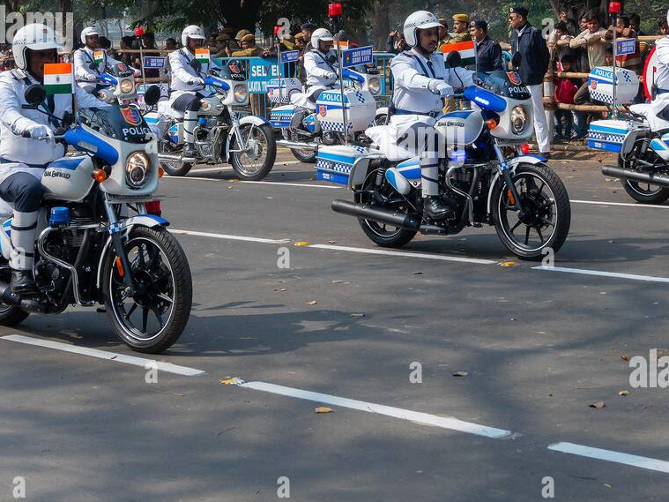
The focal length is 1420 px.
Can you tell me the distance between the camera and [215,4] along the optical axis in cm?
3119

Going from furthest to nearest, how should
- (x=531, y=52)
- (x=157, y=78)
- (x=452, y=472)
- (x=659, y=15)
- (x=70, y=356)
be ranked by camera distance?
(x=659, y=15)
(x=157, y=78)
(x=531, y=52)
(x=70, y=356)
(x=452, y=472)

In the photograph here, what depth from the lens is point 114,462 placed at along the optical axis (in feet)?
20.9

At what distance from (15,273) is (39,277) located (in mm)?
188

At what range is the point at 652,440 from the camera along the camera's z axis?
6349mm

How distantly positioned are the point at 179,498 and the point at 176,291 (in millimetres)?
2449

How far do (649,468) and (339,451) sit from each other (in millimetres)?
1375

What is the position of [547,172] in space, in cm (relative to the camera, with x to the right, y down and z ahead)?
(167, -61, 1100)

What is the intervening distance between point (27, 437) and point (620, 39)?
43.5 ft

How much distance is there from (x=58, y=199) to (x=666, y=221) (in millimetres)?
6435

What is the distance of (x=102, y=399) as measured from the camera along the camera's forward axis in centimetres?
754

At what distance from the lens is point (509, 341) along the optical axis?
8.43 metres

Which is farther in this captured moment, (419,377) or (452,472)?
(419,377)

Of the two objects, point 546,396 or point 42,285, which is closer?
point 546,396

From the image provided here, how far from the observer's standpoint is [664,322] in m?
8.78

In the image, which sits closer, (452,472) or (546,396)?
(452,472)

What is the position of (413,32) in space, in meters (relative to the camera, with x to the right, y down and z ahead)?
(0.66, -1.81, 11.69)

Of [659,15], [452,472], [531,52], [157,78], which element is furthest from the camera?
[659,15]

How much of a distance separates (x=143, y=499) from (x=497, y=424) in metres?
1.78

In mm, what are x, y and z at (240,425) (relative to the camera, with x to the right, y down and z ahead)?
(-451, 837, 6900)

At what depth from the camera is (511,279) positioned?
1044 centimetres

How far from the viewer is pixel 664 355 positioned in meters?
7.91

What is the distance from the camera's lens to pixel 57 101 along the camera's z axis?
900cm
